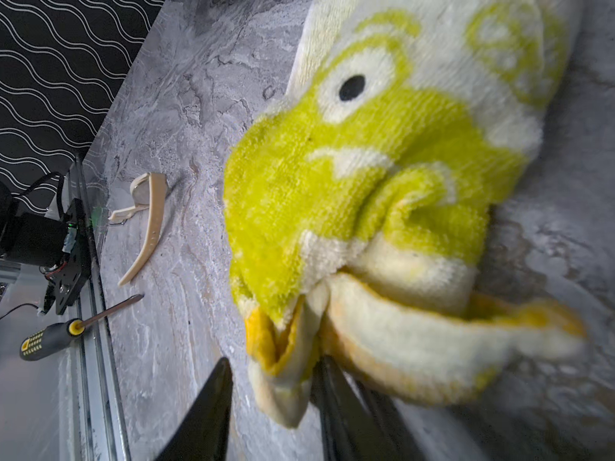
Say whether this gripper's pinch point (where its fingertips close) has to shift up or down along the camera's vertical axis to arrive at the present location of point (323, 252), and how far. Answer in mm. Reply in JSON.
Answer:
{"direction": "up", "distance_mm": 43}

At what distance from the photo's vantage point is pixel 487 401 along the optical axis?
8.8 cm

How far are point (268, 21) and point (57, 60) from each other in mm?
523

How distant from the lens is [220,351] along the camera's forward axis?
14.9 centimetres

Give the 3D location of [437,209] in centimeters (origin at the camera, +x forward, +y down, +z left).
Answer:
(8.0, -0.6, -3.7)

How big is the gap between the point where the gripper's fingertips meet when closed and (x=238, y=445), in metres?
0.07

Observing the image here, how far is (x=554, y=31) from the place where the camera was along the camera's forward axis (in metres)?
0.08

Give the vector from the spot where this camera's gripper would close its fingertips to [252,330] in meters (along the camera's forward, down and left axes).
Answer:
(-0.002, -0.015, 0.009)

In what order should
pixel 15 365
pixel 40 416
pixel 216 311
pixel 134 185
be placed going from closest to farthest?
pixel 216 311 → pixel 134 185 → pixel 40 416 → pixel 15 365

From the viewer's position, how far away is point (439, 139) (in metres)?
0.08

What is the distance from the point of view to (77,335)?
23.5cm

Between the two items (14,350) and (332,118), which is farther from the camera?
(14,350)

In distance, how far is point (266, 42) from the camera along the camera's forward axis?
218mm

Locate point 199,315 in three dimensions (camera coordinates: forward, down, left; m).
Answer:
(0.168, 0.053, 0.073)

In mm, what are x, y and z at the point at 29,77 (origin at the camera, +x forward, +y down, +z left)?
(427, -275, 534)

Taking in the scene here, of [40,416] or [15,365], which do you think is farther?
[15,365]

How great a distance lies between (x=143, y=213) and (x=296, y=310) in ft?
0.80

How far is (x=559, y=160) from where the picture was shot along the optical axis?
9.7 cm

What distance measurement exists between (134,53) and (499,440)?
75.0cm

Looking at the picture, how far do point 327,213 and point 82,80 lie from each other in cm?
68.6

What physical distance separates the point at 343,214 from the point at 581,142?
83mm

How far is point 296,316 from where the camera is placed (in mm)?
90

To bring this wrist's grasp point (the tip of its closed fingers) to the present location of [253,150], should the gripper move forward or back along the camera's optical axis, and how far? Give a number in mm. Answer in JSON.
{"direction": "forward", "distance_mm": 19}

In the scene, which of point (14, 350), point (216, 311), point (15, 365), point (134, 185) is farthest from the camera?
point (14, 350)

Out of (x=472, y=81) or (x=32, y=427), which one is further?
(x=32, y=427)

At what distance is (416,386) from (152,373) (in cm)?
18.3

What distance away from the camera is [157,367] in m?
0.17
